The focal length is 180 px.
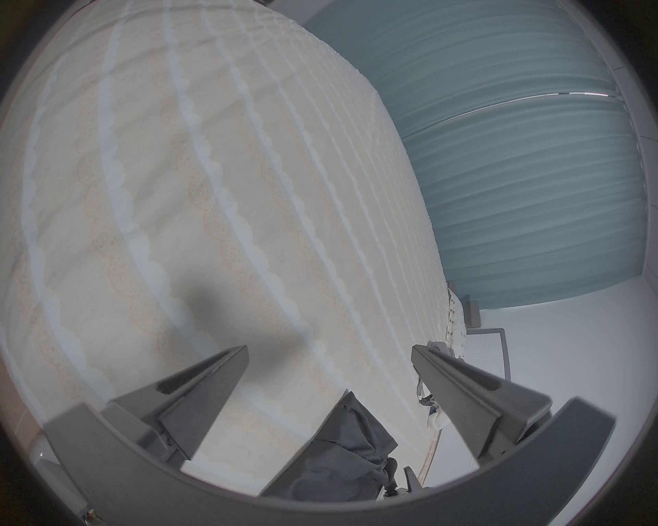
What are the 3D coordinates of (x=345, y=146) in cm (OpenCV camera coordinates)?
(3.3, -22.9, 31.0)

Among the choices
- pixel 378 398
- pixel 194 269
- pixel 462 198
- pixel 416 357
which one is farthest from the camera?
pixel 462 198

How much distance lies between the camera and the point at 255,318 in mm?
140

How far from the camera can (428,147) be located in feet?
3.557

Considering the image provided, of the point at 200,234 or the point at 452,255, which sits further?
the point at 452,255

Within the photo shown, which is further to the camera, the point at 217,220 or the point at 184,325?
the point at 217,220

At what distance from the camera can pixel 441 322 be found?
0.834 meters

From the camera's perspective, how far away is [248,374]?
12.5 cm

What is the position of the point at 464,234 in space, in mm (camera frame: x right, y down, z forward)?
(1113, -237, 1233)

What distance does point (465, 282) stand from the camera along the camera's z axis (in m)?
1.423

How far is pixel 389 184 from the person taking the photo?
0.475 meters

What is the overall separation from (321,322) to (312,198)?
0.149 meters

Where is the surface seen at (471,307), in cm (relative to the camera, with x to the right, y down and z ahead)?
(135.6, 41.8, 138.2)

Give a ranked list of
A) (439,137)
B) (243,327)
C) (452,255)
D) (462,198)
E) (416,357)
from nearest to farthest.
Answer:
1. (416,357)
2. (243,327)
3. (439,137)
4. (462,198)
5. (452,255)

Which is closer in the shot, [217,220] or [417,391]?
[217,220]

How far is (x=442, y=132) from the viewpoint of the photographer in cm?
97.3

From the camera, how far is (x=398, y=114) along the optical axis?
106.6cm

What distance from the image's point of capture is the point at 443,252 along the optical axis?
55.37 inches

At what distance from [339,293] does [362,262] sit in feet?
0.259

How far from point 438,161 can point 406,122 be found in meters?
0.381

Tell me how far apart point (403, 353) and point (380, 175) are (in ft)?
1.465

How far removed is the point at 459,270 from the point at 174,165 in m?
1.839

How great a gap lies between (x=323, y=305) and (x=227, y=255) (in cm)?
11.7
